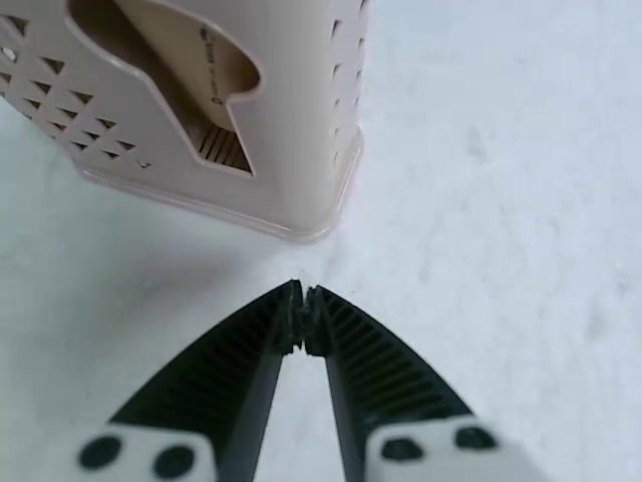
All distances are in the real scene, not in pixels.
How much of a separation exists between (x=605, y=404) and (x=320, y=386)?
0.118m

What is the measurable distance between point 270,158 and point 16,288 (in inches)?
5.96

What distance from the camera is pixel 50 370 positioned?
20.1 cm

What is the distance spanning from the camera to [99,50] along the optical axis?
0.121 metres

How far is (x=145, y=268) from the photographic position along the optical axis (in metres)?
0.216

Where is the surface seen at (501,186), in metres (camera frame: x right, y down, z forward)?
(0.084, -0.027, 0.225)

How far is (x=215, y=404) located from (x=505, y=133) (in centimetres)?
20.6

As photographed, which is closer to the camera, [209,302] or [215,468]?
[215,468]

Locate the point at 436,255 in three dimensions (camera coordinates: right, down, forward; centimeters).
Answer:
(5.0, 0.7, 21.3)

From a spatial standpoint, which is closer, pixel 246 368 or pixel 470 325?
pixel 246 368

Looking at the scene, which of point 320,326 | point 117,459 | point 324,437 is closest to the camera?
point 117,459

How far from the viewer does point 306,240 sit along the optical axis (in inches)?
8.49

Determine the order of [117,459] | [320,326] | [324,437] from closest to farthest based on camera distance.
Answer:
[117,459], [320,326], [324,437]

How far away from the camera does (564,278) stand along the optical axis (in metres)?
0.207

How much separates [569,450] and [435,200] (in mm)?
120

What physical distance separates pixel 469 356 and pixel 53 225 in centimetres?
20.9

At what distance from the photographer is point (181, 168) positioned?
7.33 inches

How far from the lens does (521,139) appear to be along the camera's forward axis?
234 mm

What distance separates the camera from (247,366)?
10.0cm

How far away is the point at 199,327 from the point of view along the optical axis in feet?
0.671

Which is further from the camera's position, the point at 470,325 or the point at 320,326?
the point at 470,325

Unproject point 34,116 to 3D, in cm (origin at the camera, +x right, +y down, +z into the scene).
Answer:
(-11.8, -4.9, 17.9)

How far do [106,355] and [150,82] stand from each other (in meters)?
0.129
